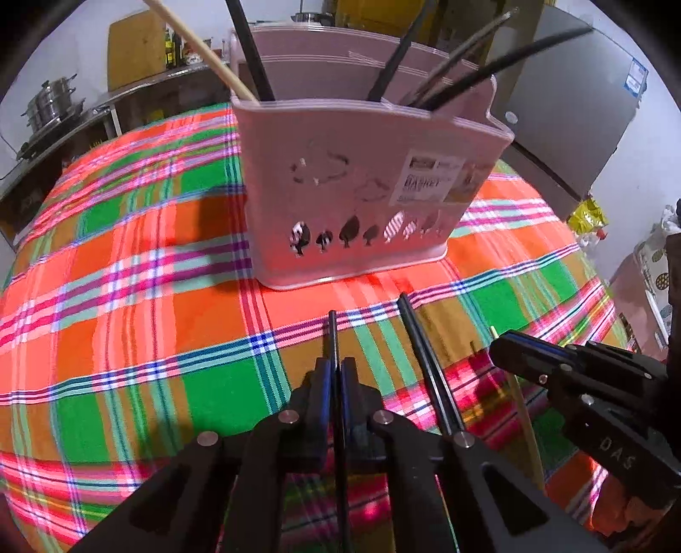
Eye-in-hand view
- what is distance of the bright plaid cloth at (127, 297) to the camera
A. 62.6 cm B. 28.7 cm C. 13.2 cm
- C. 13.2 cm
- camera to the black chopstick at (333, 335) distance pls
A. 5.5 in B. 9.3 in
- A. 5.5 in
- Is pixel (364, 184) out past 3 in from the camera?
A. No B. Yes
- B. Yes
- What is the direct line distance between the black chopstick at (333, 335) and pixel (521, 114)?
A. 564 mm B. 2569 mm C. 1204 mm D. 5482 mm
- C. 1204 mm
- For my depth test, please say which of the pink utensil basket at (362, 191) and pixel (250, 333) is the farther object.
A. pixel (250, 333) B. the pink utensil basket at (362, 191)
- A. pixel (250, 333)
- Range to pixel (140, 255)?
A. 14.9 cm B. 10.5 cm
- A. 14.9 cm
